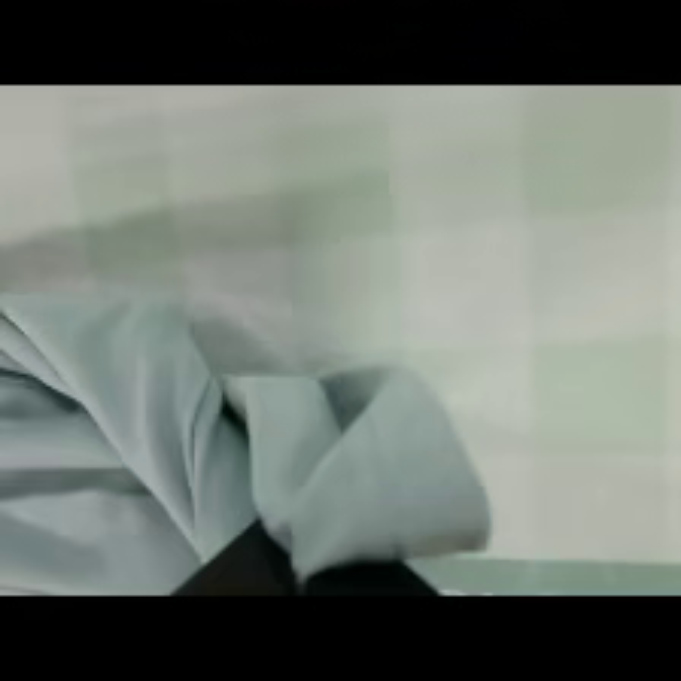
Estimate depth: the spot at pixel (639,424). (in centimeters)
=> Close to 22.9 centimeters.
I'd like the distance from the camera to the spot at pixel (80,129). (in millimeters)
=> Roughly 268 millimeters.
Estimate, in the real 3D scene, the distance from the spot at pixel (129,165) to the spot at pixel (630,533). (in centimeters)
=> Estimated: 22.4 centimeters.
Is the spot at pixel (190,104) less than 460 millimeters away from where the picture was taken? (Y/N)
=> Y
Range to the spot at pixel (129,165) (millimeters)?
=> Close to 265 millimeters.
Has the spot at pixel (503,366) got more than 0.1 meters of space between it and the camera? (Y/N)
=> Y
